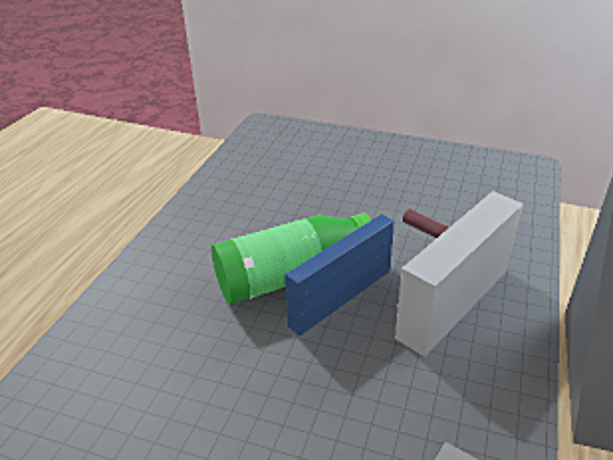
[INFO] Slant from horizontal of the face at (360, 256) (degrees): 89
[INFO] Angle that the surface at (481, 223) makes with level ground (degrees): 1
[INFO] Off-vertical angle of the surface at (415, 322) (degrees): 0
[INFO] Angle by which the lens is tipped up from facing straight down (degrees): 52
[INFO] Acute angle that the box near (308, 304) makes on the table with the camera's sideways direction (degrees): 43
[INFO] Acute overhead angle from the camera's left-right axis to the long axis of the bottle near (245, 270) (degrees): 24
